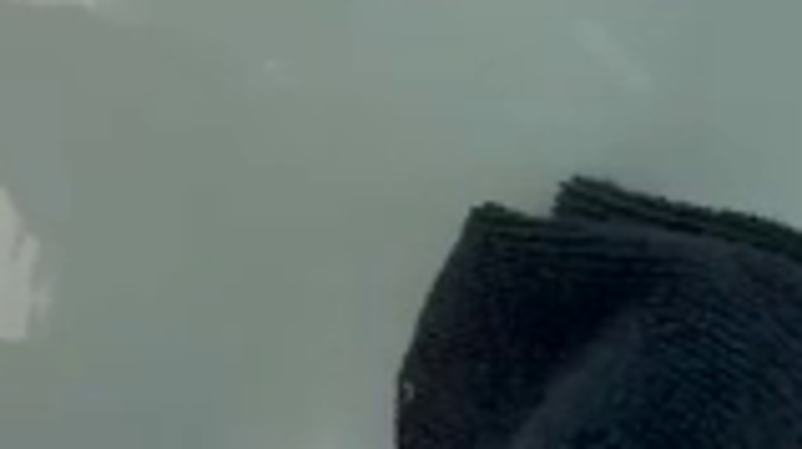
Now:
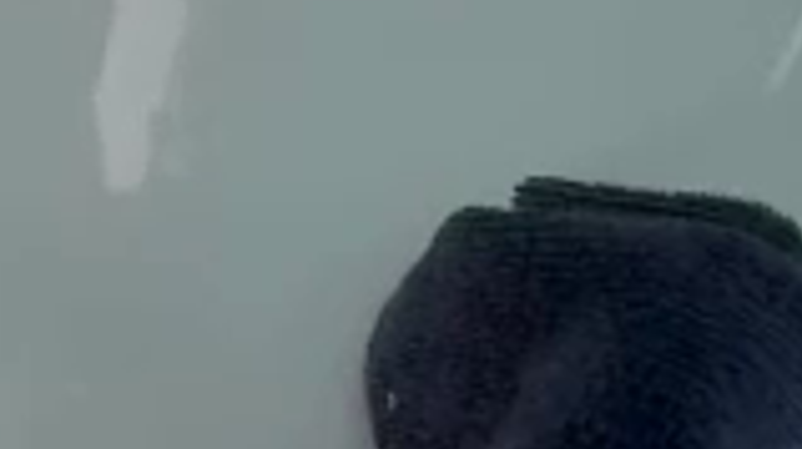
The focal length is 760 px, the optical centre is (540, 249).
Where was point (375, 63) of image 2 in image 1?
out of view
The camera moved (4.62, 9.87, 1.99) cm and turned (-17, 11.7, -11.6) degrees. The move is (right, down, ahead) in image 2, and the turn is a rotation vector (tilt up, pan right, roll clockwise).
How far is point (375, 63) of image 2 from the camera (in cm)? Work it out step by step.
In image 1: out of view, so can't triangulate
Estimated depth: about 11.0 cm
